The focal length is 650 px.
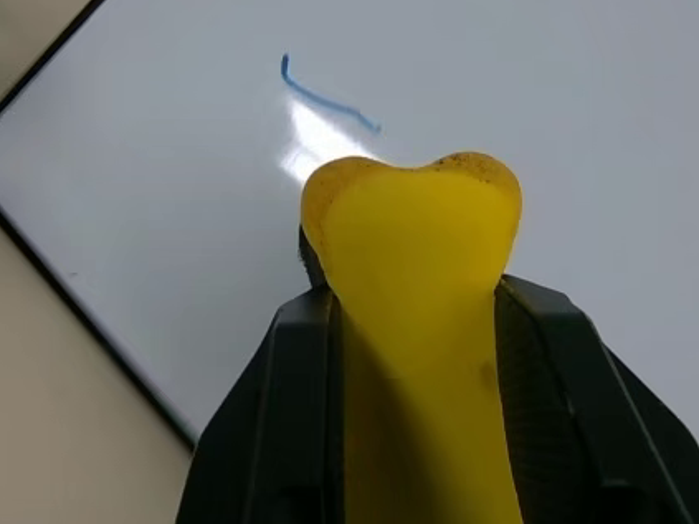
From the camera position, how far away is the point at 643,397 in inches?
2.75

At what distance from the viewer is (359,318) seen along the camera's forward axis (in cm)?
9.5

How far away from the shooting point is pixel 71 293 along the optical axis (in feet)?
0.594

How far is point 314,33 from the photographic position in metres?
0.182

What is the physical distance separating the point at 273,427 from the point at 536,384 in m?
0.031

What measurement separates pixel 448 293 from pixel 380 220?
0.58 inches

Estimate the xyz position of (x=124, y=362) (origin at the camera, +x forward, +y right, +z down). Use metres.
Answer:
(0.173, -0.059, 0.027)

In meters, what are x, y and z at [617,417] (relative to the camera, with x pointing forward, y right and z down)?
(0.066, 0.027, 0.016)

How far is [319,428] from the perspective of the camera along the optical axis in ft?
0.215

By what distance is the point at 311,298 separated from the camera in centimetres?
9.4

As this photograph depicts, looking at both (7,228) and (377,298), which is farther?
(7,228)

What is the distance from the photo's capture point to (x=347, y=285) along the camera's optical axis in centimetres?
9.6

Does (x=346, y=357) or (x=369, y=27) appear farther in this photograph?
(x=369, y=27)

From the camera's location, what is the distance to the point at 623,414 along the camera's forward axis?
0.067 meters

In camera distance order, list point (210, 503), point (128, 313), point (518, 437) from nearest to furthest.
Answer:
point (210, 503)
point (518, 437)
point (128, 313)

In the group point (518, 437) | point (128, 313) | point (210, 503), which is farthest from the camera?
point (128, 313)

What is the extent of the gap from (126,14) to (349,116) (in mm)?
81

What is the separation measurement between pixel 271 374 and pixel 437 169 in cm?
4.7

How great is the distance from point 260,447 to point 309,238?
0.044 m

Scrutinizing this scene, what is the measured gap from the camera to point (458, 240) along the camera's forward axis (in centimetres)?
9.8

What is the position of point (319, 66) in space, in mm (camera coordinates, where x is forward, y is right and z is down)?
(179, -8, -54)

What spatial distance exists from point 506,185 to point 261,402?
55 mm

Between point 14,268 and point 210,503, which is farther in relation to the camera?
point 14,268
